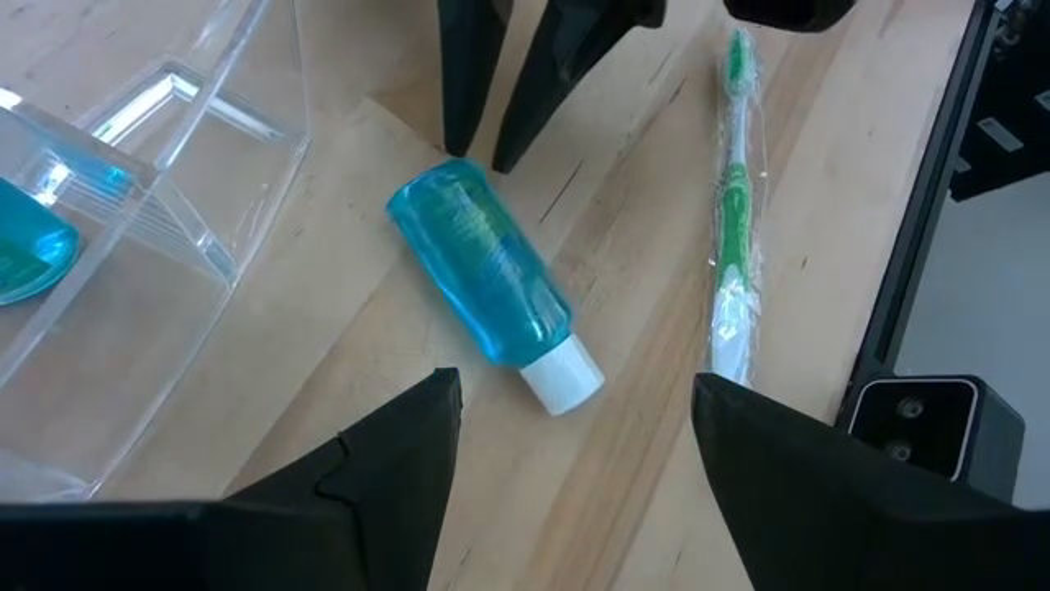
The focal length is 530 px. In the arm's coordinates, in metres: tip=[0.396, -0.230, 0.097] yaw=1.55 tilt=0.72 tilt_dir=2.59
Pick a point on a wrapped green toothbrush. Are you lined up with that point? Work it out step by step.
Wrapped green toothbrush: pixel (732, 214)
Spot straight below the gripper: (467, 410)
Error right in the picture ≈ 0.107 m
Error up in the picture ≈ 0.082 m
Picture right, in the arm's axes = (cos(yaw), sin(yaw)) = (cos(1.55), sin(1.55)) = (0.021, 1.000)
Picture up, in the arm's axes = (-sin(yaw), cos(yaw)) = (-1.000, 0.021)
Move = error right × picture right + error up × picture up = 0.107 × (0.021, 1.000) + 0.082 × (-1.000, 0.021) = (-0.080, 0.109) m
Target = tip + move = (0.396, -0.230) + (-0.080, 0.109) = (0.316, -0.121) m
Distance to move = √((-0.080)² + 0.109²) = 0.135 m
Lined up (within 0.02 m)? 0.135 ≥ 0.02, so no
